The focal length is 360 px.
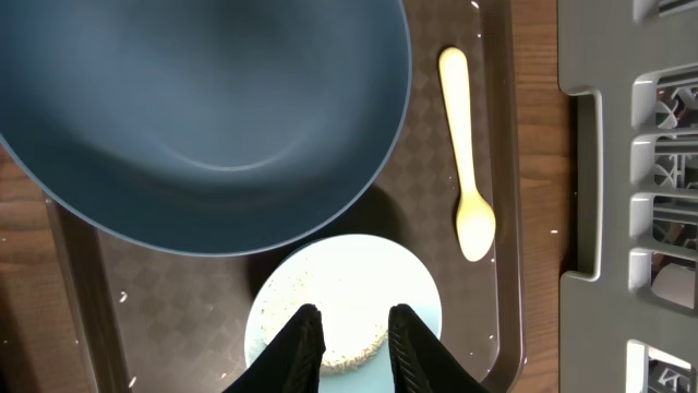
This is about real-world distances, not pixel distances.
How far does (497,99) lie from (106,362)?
322mm

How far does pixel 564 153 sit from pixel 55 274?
0.376 meters

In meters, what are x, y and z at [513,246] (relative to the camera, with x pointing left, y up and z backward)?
(-0.131, -0.040, -0.286)

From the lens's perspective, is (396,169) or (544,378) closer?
(396,169)

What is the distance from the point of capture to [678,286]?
242 mm

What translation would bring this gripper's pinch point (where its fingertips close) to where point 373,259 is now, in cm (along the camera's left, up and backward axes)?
(-1.5, -0.8, -14.1)

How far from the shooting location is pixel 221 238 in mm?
190

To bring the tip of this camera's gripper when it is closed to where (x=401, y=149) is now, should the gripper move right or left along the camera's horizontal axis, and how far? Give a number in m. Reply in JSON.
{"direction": "right", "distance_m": 0.037}

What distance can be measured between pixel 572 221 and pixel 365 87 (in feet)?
0.735

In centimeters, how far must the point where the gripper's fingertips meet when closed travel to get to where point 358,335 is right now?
16.8

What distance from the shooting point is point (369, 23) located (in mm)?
209

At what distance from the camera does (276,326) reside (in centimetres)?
22.7

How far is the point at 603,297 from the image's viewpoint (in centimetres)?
27.6

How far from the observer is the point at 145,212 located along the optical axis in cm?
18.5

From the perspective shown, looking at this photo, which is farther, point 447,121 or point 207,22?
point 447,121

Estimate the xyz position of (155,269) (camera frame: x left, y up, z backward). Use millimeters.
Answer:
(122, -45, -219)

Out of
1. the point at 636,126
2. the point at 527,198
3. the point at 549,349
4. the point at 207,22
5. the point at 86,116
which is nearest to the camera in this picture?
the point at 86,116

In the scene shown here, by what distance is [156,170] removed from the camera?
207 millimetres

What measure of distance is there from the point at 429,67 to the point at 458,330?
0.677 ft

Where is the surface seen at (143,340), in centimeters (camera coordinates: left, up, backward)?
(13.1, -9.0, -22.1)

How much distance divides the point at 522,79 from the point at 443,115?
8.0 cm

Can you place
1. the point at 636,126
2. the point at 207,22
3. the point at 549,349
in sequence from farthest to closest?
the point at 549,349, the point at 636,126, the point at 207,22

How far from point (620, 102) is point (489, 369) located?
231mm

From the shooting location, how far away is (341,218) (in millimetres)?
249

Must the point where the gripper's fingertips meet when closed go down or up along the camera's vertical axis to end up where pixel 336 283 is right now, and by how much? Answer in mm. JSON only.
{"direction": "down", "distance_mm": 25}

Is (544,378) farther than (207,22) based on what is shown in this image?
Yes

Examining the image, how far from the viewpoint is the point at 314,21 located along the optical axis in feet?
0.734
